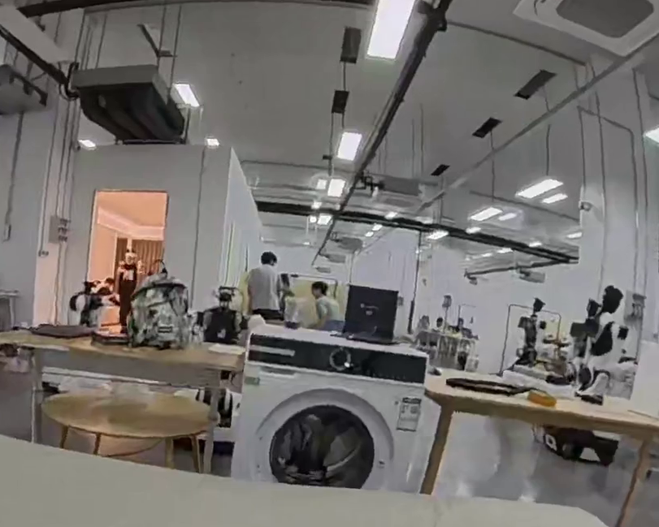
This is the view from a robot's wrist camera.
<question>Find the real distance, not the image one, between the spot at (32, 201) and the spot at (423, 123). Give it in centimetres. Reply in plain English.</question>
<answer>Measured point to point, the spot at (32, 201) and the spot at (423, 123) are 733 cm apart.</answer>
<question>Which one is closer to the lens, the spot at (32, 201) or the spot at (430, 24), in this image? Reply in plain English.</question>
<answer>Checking the spot at (32, 201) against the spot at (430, 24), the one with less depth is the spot at (430, 24).</answer>
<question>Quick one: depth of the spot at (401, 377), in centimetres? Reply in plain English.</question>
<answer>The depth of the spot at (401, 377) is 144 cm.</answer>
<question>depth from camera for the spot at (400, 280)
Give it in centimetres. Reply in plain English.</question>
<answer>The distance from the camera to the spot at (400, 280) is 824 cm.</answer>
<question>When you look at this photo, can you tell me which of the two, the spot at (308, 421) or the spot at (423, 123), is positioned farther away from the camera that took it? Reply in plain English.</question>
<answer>For the spot at (308, 421) versus the spot at (423, 123), the deeper object is the spot at (423, 123).</answer>
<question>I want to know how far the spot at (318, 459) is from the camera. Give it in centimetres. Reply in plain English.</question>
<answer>The camera is separated from the spot at (318, 459) by 149 cm.</answer>
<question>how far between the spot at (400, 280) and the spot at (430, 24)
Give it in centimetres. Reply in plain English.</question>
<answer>The straight-line distance between the spot at (400, 280) and the spot at (430, 24) is 491 cm.</answer>
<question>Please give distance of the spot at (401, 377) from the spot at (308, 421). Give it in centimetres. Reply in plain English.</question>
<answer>The distance of the spot at (401, 377) from the spot at (308, 421) is about 33 cm.</answer>
